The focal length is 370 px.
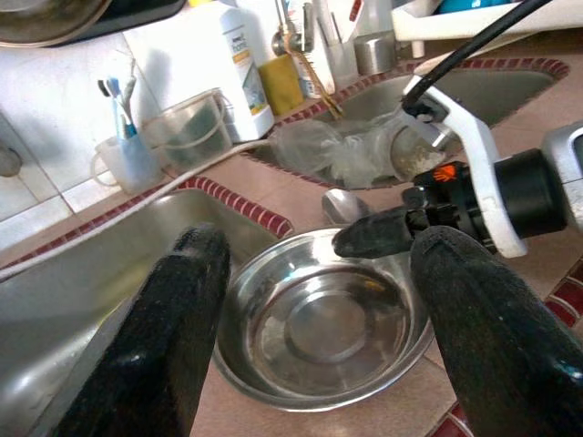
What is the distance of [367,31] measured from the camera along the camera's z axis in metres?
0.720

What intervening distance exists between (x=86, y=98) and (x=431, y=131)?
509mm

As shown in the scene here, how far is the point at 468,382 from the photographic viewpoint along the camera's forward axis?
0.074 meters

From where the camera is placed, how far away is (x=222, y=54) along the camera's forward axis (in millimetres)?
529

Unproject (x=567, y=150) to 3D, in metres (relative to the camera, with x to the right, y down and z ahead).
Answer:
(0.131, -0.033, 0.171)

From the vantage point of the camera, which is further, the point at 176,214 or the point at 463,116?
the point at 176,214

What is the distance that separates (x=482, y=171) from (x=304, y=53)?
0.537 m

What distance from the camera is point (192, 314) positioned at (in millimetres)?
69

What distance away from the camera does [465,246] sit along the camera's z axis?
85 millimetres

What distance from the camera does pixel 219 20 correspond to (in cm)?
50.7

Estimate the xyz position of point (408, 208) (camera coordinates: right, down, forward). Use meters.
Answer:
(0.072, -0.006, 0.223)

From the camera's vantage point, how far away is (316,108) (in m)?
0.673

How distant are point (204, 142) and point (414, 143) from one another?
375 mm

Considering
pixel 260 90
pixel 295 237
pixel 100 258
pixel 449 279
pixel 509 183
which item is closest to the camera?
pixel 449 279

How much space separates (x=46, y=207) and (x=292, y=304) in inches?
18.05

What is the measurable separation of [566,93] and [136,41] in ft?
1.904

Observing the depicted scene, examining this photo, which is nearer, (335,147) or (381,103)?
(335,147)

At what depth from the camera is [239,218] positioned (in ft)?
1.437

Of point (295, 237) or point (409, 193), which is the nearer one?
point (409, 193)

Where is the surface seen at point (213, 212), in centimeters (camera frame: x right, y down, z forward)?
(-10.8, -0.9, 51.1)

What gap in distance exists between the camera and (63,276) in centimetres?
49.4

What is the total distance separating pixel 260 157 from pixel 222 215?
0.140 m

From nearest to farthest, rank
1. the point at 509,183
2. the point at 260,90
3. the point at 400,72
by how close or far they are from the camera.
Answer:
the point at 509,183
the point at 260,90
the point at 400,72
